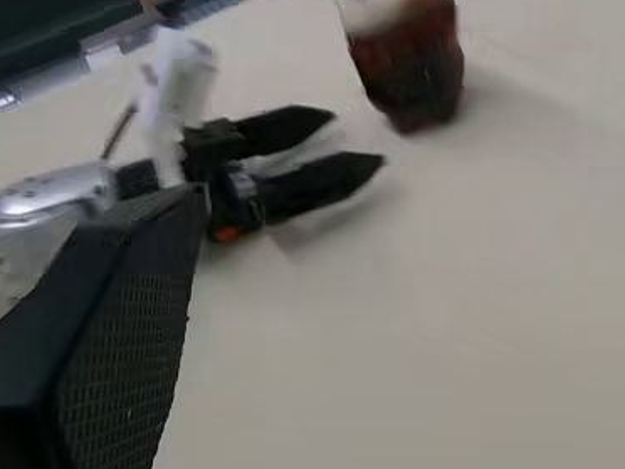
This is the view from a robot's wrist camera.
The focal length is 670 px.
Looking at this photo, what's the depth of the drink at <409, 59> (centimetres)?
39 centimetres

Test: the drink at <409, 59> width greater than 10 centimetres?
No

